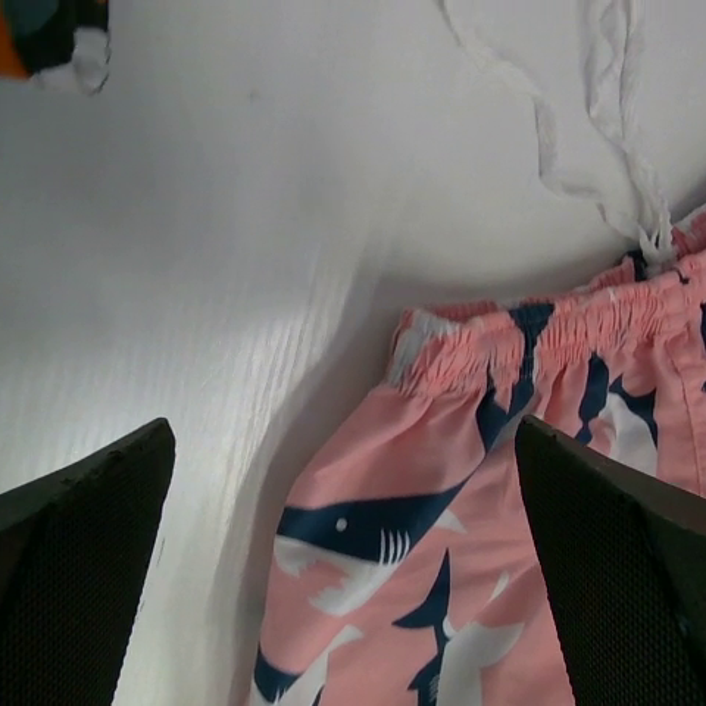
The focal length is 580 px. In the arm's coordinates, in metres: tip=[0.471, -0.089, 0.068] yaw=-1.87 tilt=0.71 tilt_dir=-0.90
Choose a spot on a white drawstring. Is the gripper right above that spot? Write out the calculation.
White drawstring: at (609, 106)
Where the gripper would land: (275, 371)
Gap right in the image: about 0.135 m
Gap up in the image: about 0.085 m
Image right, in the arm's axes = (cos(yaw), sin(yaw)) = (cos(-1.87), sin(-1.87)) = (-0.295, -0.956)
Image up, in the arm's axes = (-sin(yaw), cos(yaw)) = (0.956, -0.295)
Move = gap right * image right + gap up * image up = 0.135 * (-0.295, -0.956) + 0.085 * (0.956, -0.295) = (0.041, -0.154) m
Target = tip + move = (0.471, -0.089) + (0.041, -0.154) = (0.512, -0.243) m
Length of the move = sqrt(0.041^2 + (-0.154)^2) = 0.159 m
Lined up (within 0.02 m)? 0.159 >= 0.02, so no
